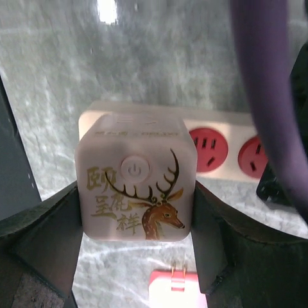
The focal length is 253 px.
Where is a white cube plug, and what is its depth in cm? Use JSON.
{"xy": [129, 212], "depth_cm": 12.1}
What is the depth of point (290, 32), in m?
0.172
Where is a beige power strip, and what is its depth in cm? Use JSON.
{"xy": [219, 128], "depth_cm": 17.6}
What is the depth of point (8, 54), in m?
0.198
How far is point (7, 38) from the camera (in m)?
0.192
